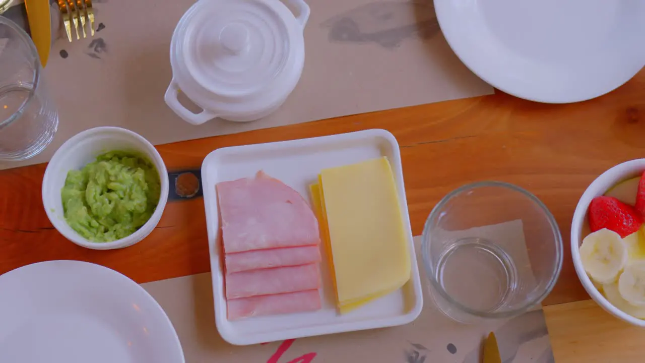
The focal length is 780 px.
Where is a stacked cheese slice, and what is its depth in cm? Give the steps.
Location: (363, 231)
Edge pixels: (353, 164), (371, 300)
Apparent span = sqrt((371 - 353)^2 + (300 - 164)^2) = 137 px
Actual span: about 9.5 cm
Depth = focal length * actual span / apparent span = 780 * 9.5 / 137 = 54.1 cm
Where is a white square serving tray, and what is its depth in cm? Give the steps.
Location: (300, 178)
Edge pixels: (286, 141), (329, 333)
Apparent span = sqrt((329 - 286)^2 + (333 - 141)^2) = 197 px
Actual span: about 14.0 cm
Depth = focal length * actual span / apparent span = 780 * 14.0 / 197 = 55.4 cm
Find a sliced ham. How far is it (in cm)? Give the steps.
Location: (264, 215)
Edge pixels: (219, 204), (317, 228)
Apparent span = sqrt((317 - 219)^2 + (228 - 204)^2) = 101 px
Actual span: about 7.1 cm
Depth = focal length * actual span / apparent span = 780 * 7.1 / 101 = 54.8 cm
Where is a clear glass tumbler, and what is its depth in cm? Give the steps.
Location: (490, 251)
Edge pixels: (437, 305), (540, 202)
Apparent span = sqrt((540 - 437)^2 + (305 - 202)^2) = 146 px
Actual span: about 10.3 cm
Depth = focal length * actual span / apparent span = 780 * 10.3 / 146 = 55.0 cm
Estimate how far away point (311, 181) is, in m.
0.57
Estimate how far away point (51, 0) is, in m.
0.58
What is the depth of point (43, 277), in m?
0.54
